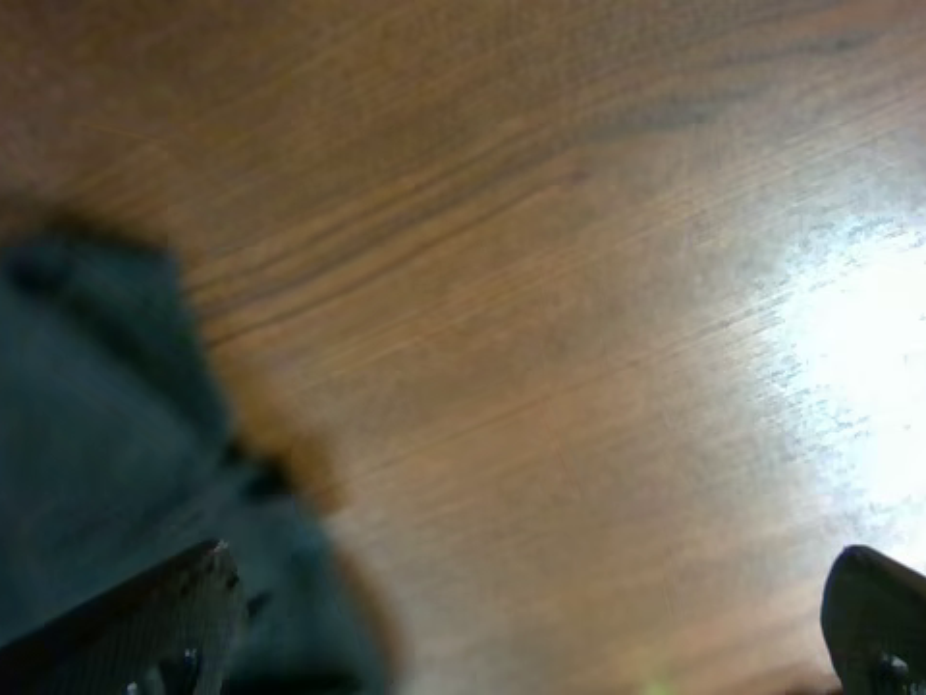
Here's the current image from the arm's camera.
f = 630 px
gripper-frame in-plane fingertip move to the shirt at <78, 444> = left by 180 millimeters, down by 66 millimeters
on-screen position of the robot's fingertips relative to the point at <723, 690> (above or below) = above
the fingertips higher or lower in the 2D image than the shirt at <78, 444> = lower
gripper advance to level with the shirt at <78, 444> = 133 millimeters
